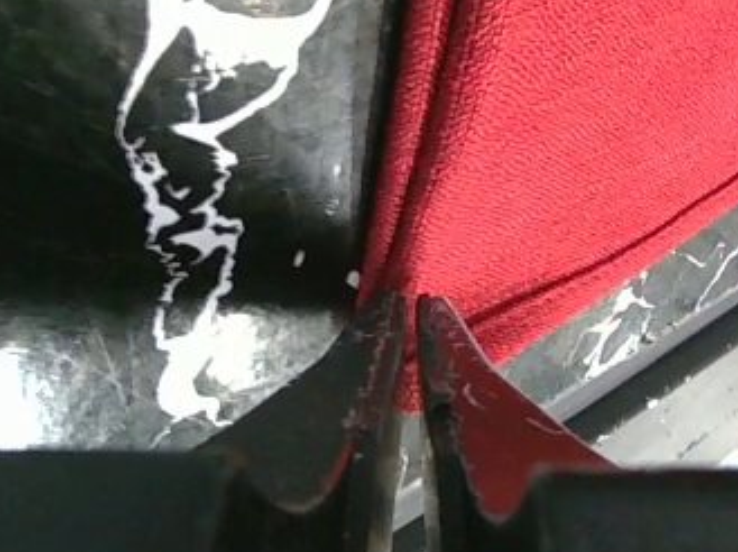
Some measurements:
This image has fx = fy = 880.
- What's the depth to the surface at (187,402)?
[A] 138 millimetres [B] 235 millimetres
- [A] 138 millimetres
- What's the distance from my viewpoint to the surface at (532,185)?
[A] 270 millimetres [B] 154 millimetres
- [B] 154 millimetres
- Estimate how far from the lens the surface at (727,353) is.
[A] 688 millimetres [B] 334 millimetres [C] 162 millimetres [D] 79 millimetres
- [B] 334 millimetres
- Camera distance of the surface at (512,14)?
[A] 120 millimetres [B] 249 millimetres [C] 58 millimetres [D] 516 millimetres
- [A] 120 millimetres
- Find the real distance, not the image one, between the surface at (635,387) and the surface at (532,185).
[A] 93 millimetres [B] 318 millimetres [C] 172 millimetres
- [C] 172 millimetres
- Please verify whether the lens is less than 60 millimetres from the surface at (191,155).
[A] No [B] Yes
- [A] No
